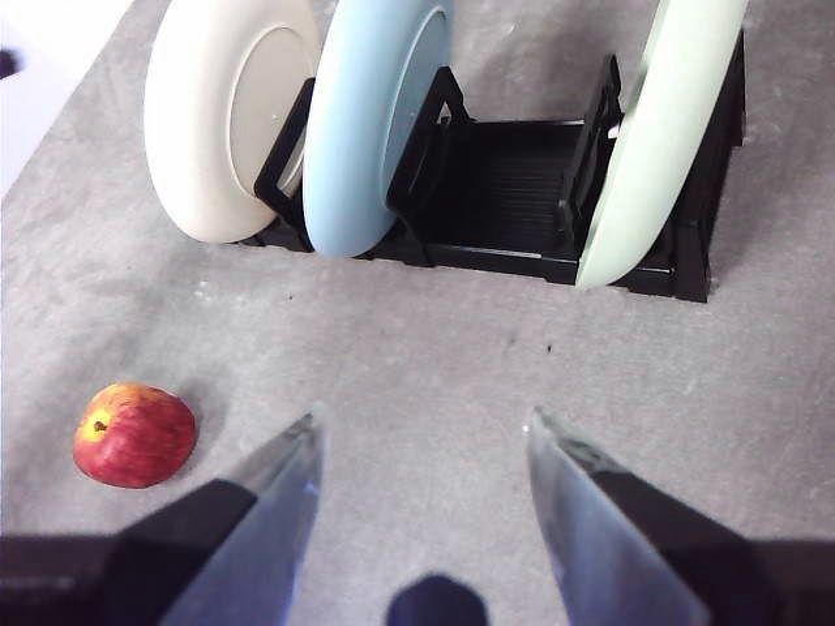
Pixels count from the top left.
**Question:** If you push the apple sideways from its right side, as seen from the camera, does it move toward the gripper or away from the gripper?
**Answer:** away from the gripper

**Question:** If the right side of the image is trimmed away right up to the gripper, is the apple removed?
**Answer:** no

